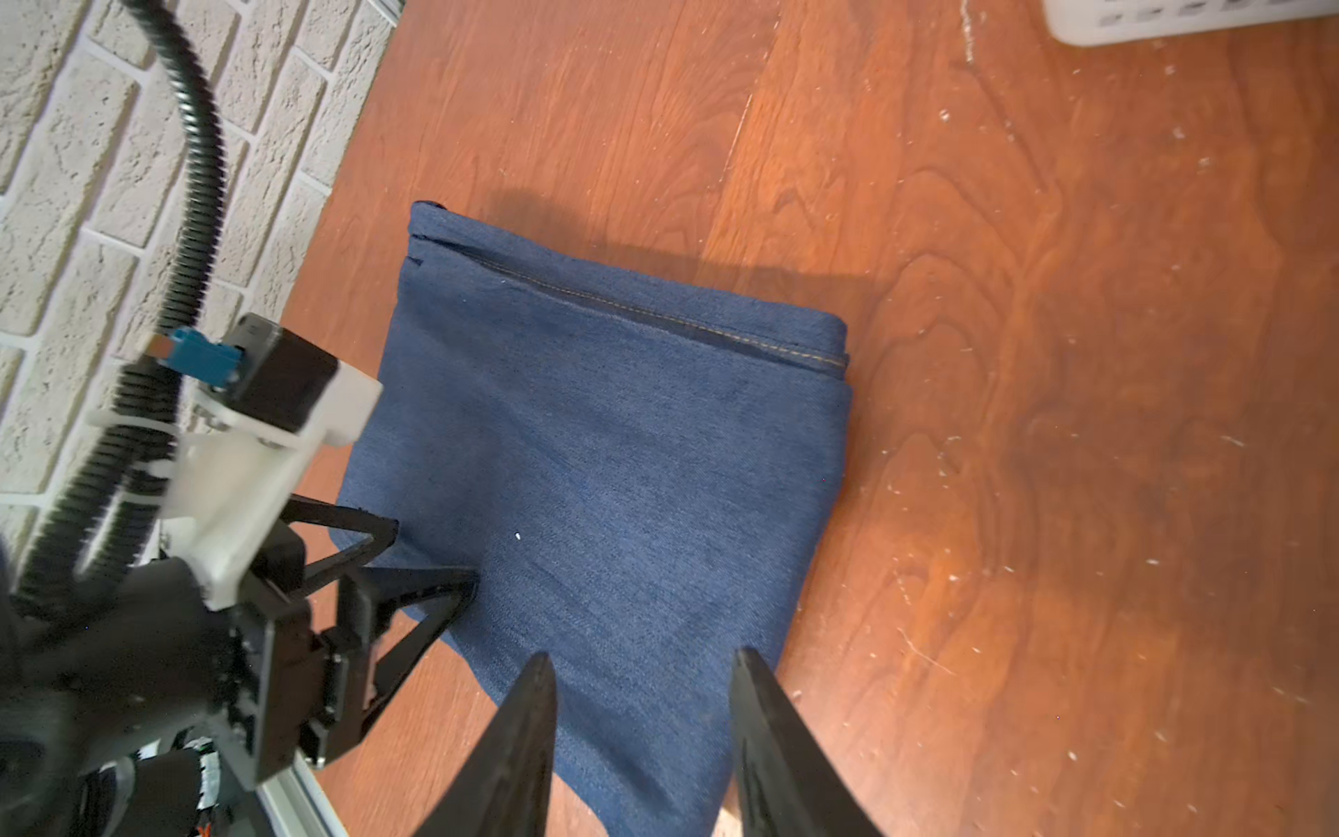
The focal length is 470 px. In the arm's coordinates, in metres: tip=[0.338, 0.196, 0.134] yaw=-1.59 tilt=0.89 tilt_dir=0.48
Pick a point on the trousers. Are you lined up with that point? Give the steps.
Trousers: pixel (617, 463)
Spot straight below the gripper: (781, 615)
Error right in the picture ≈ -0.070 m
Error up in the picture ≈ 0.062 m
Picture right, in the arm's axes = (cos(yaw), sin(yaw)) = (cos(-1.59), sin(-1.59)) = (-0.019, -1.000)
Picture up, in the arm's axes = (-sin(yaw), cos(yaw)) = (1.000, -0.019)
Move = error right × picture right + error up × picture up = -0.070 × (-0.019, -1.000) + 0.062 × (1.000, -0.019) = (0.063, 0.069) m
New position = tip + move = (0.338, 0.196) + (0.063, 0.069) = (0.401, 0.265) m
Distance to move = √(0.063² + 0.069²) = 0.093 m
Lined up (within 0.02 m)? 0.093 ≥ 0.02, so no
